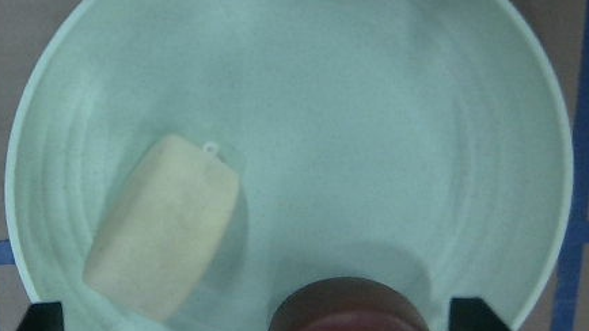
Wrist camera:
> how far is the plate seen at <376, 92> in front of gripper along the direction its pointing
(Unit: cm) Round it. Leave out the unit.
8
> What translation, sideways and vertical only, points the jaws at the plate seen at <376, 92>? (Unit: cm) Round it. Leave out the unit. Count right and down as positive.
(5, -5)
